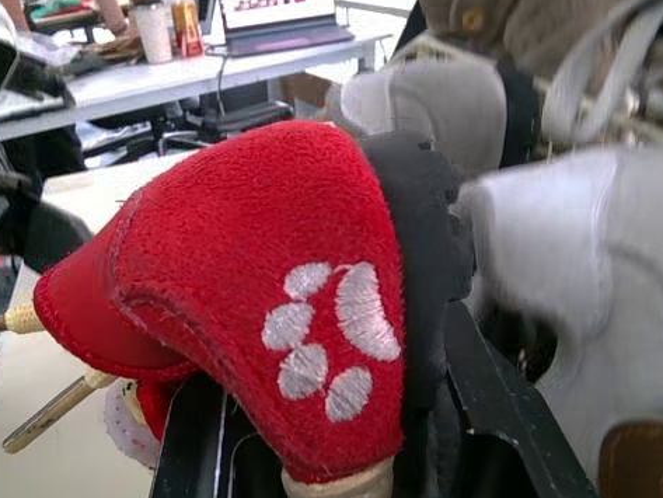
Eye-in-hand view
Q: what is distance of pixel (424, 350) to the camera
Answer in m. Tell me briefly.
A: From the viewpoint of this photo, pixel (424, 350) is 0.064 m away.
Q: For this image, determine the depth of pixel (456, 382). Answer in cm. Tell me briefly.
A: Seen from the camera, pixel (456, 382) lies at a depth of 6.8 cm.
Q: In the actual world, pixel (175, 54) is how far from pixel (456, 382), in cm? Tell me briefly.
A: A straight line from pixel (175, 54) to pixel (456, 382) would be 138.0 cm long.
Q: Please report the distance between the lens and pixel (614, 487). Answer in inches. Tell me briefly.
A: The estimated depth of pixel (614, 487) from the camera is 3.4 in.
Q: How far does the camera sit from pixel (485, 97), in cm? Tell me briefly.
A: From the lens, pixel (485, 97) is about 17.8 cm away.
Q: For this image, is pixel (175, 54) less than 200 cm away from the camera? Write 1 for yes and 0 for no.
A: 1
